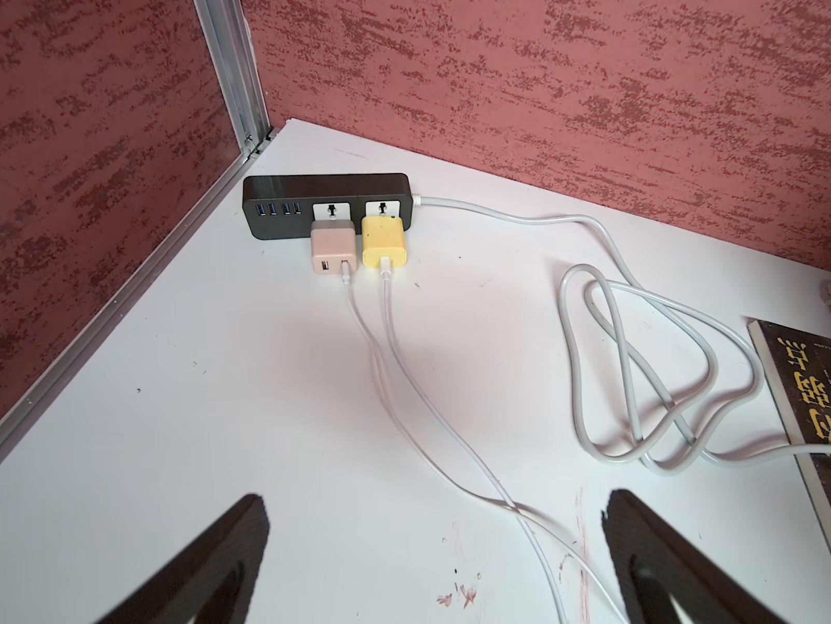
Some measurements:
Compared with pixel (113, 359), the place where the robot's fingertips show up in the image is lower.
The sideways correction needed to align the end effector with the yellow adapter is 5.3 centimetres to the left.
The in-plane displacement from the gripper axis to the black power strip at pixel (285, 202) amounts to 13.9 centimetres to the left and 2.4 centimetres up.
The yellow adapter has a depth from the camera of 35.0 centimetres.
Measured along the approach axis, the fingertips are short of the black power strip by 27.0 centimetres.
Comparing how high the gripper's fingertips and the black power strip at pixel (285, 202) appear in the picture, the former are lower.
